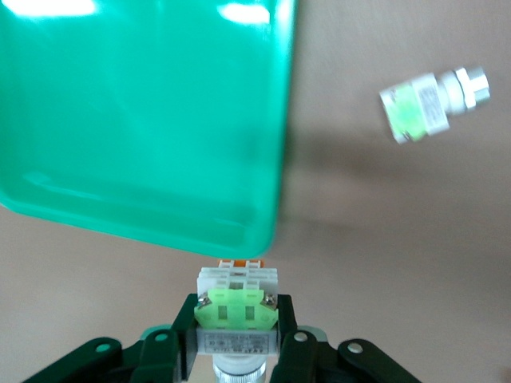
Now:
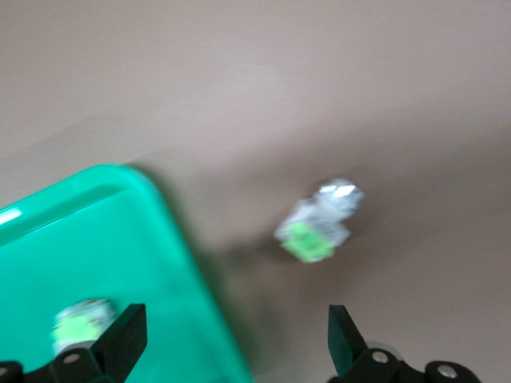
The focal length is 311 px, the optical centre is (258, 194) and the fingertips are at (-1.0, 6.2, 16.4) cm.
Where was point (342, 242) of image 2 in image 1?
[436, 133]
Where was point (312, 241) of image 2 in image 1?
[410, 115]
